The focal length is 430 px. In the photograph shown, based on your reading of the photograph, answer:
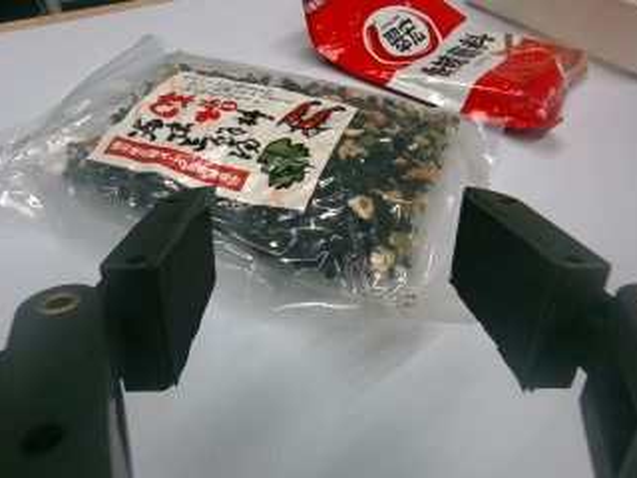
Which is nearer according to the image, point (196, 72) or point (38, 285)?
point (38, 285)

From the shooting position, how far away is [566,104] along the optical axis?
1.092ft

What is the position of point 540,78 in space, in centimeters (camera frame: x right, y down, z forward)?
(15.7, -11.3, 30.6)

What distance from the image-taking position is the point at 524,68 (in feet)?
1.059

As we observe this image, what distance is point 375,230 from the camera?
19.5cm

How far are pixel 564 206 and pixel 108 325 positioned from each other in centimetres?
25.5

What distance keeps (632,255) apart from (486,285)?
0.182 meters

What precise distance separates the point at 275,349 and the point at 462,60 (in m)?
0.291

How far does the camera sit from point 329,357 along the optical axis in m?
0.173

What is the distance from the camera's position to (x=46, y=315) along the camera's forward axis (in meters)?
0.068

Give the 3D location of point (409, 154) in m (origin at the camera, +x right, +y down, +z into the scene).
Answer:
(0.049, -0.046, 0.237)

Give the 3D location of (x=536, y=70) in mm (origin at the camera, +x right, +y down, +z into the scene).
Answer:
(158, -122, 315)

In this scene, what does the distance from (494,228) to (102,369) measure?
0.259ft

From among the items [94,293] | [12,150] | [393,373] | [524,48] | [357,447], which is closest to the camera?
[94,293]

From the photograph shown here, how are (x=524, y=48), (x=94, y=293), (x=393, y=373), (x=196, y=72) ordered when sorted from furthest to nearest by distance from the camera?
1. (x=524, y=48)
2. (x=196, y=72)
3. (x=393, y=373)
4. (x=94, y=293)

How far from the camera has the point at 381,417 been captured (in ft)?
0.521

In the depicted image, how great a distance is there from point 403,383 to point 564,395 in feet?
0.211

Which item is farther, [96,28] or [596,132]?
[96,28]

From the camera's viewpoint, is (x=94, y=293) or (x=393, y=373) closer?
(x=94, y=293)

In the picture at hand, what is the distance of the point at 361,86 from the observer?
32.6cm

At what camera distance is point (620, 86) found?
1.179 ft

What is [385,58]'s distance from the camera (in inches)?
13.76

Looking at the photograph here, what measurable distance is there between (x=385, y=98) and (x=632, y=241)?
0.163 meters
